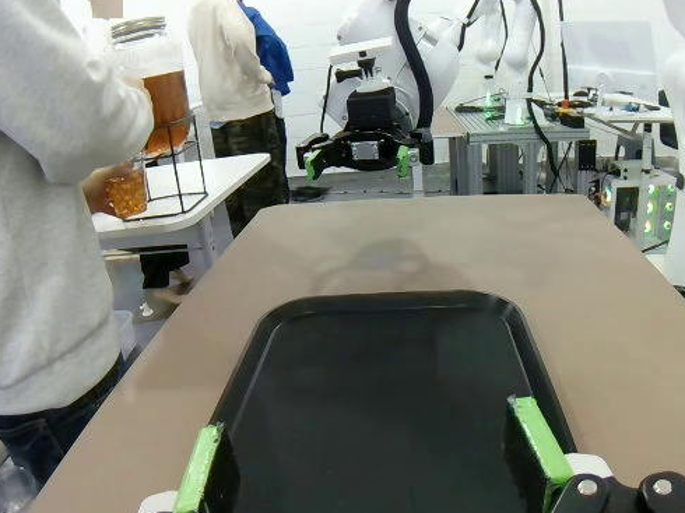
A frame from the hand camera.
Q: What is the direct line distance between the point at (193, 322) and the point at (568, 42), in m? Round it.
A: I get 2.50 m.
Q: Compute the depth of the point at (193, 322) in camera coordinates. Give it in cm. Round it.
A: It's 55 cm away.
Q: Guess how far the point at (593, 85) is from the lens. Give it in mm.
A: Looks like 2282 mm.
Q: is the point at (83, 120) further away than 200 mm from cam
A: Yep
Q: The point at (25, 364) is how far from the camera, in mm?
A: 445 mm from the camera.
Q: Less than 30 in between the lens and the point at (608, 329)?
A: Yep
